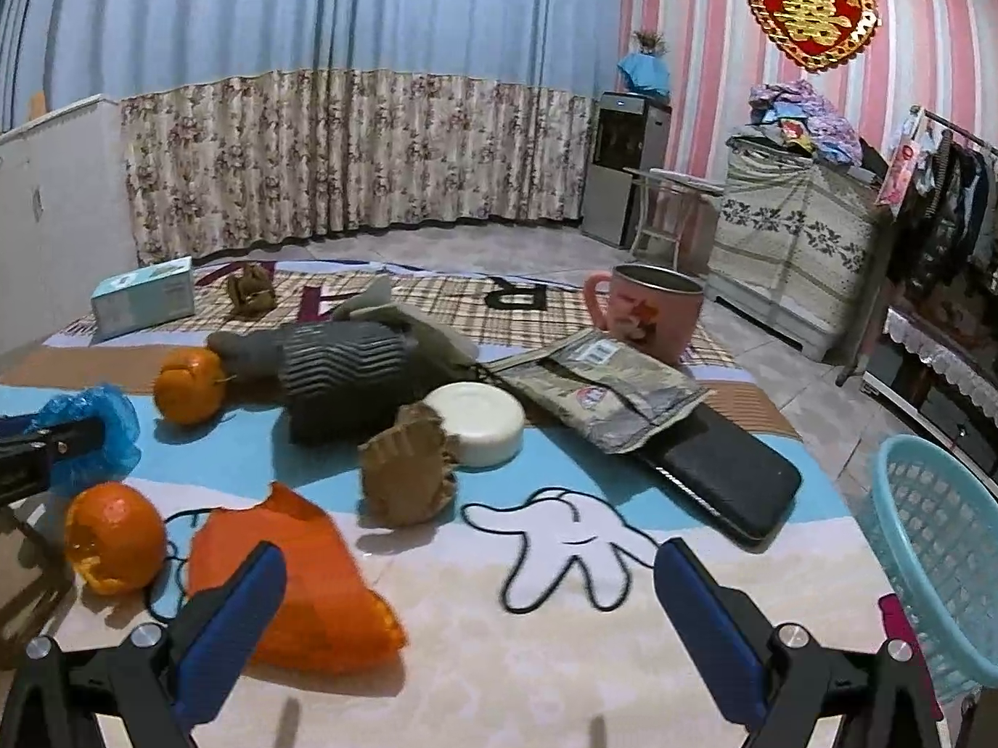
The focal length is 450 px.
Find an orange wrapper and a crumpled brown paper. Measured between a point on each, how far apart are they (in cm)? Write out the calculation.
Orange wrapper: at (299, 588), depth ≈ 13.3 cm
Crumpled brown paper: at (412, 471), depth ≈ 18.4 cm
Gap in the image plane ≈ 4.7 cm
Depth gap = 18.4 - 13.3 = 5.1 cm
Total distance = √(gap in the image plane² + depth gap²) = √(4.7² + 5.1²) = 6.9 cm
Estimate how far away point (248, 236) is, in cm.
198.8
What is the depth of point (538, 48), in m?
2.034
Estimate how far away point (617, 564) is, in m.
0.186
